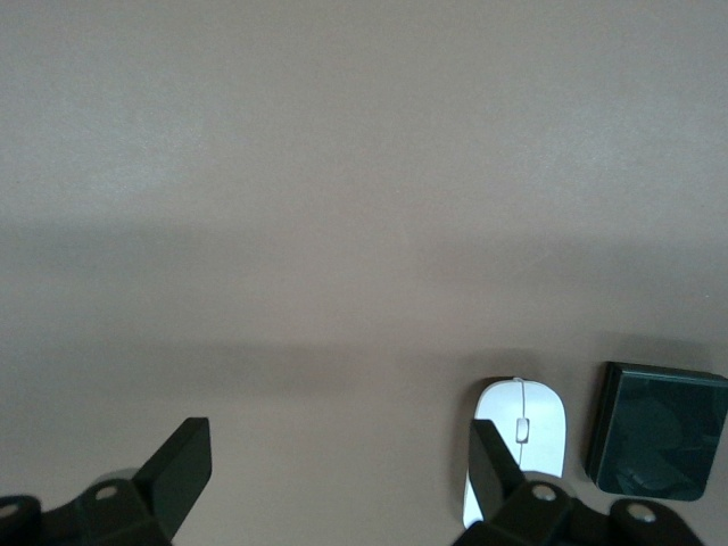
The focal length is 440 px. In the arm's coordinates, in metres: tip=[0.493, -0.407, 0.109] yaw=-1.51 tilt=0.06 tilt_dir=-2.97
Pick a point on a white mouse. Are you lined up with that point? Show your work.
White mouse: at (527, 412)
Spot straight below the gripper: (349, 350)
Error right in the image ~ 0.106 m
Error up in the image ~ -0.035 m
Image right, in the arm's axes = (cos(yaw), sin(yaw)) = (cos(-1.51), sin(-1.51)) = (0.061, -0.998)
Image up, in the arm's axes = (-sin(yaw), cos(yaw)) = (0.998, 0.061)
Move = error right * image right + error up * image up = 0.106 * (0.061, -0.998) + (-0.035) * (0.998, 0.061) = (-0.028, -0.108) m
Goal = tip + move = (0.493, -0.407) + (-0.028, -0.108) = (0.465, -0.515) m
Distance to move = sqrt((-0.028)**2 + (-0.108)**2) = 0.112 m
Lined up (within 0.02 m)? 0.112 >= 0.02, so no
